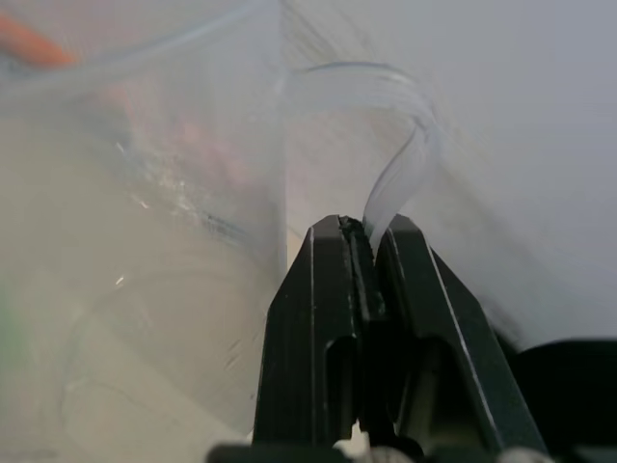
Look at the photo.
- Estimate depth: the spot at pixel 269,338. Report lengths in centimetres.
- I'd estimate 6.1 centimetres.
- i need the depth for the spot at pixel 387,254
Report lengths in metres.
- Close to 0.068 metres.
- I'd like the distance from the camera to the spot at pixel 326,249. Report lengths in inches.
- Somewhere near 2.7 inches.
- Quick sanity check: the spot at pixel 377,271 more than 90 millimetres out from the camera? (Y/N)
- N.
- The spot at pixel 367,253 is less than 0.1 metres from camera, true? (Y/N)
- Y.
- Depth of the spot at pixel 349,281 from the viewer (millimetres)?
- It's about 64 millimetres away.
